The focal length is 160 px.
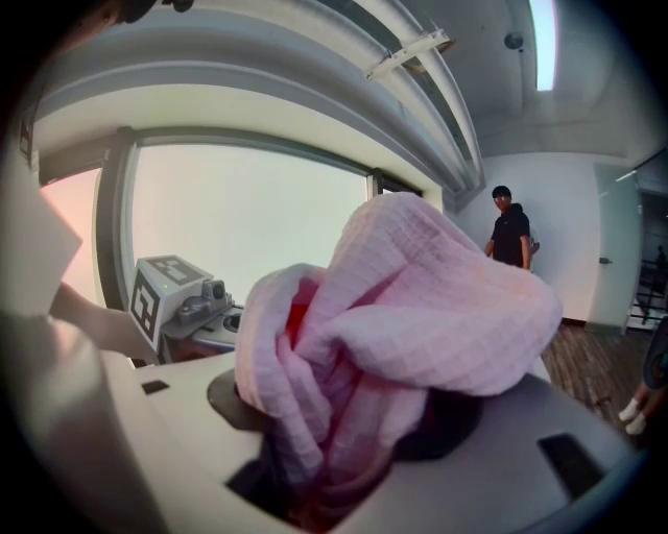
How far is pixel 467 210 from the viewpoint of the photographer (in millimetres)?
2026

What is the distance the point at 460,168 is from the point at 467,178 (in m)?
0.436

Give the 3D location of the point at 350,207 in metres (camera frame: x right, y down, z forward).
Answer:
(0.114, -0.452, 1.176)

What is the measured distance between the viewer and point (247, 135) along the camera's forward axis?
0.630 metres

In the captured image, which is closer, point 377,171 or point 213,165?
point 213,165

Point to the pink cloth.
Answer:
(397, 312)

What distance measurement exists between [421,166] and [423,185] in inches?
14.45

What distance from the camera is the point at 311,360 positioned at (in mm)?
77

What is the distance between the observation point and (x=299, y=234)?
954mm

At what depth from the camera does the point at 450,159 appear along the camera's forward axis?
1214 mm

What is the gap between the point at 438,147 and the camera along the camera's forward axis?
3.517 ft

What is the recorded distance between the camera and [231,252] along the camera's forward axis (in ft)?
2.382

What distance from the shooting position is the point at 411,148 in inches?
43.38

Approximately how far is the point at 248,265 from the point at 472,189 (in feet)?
10.132

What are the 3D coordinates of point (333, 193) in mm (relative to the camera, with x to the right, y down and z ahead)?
(-14, -516, 1073)

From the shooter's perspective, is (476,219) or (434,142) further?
(476,219)

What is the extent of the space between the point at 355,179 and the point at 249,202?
0.841 m

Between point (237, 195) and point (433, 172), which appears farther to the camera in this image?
point (433, 172)
